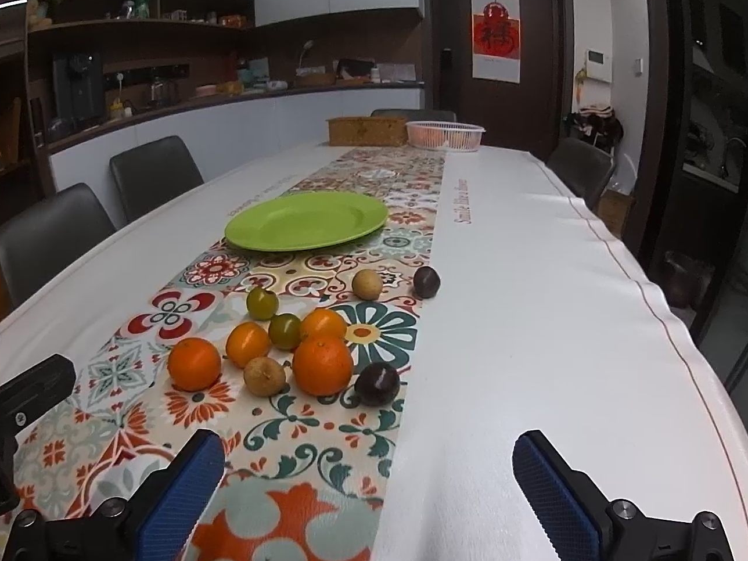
(1) Does the dark fruit at pixel (x=378, y=383) measure wider than 5.7 centimetres?
Solution: no
(2) Camera-relative depth: does the green plate at pixel (x=313, y=218) move closer or farther to get to the dark fruit at pixel (x=378, y=383)?
Solution: closer
(3) In this wrist-camera shot, is the white cloth at pixel (x=545, y=328) to the right or the left of the green plate at pixel (x=313, y=218)?
Solution: right
(4) Horizontal position check: is the white cloth at pixel (x=545, y=328) right or left of the dark fruit at pixel (x=378, y=383) in the image?
Solution: right
(5) If the robot picked up the white basket at pixel (x=426, y=134), which horizontal direction would it need to carry it to reach the green plate at pixel (x=313, y=218)?
Solution: left
(6) Which way does the green plate at pixel (x=313, y=218) have to go in the picture to reach the white cloth at pixel (x=545, y=328)? Up or down?
Solution: down
(7) Look at the green plate at pixel (x=313, y=218). Is the white cloth at pixel (x=545, y=328) farther from the camera than that, or closer?
Solution: closer
(8) So to get the white basket at pixel (x=426, y=134) to the white cloth at pixel (x=545, y=328), are we moving it closer to the camera or farther from the camera?
Solution: closer
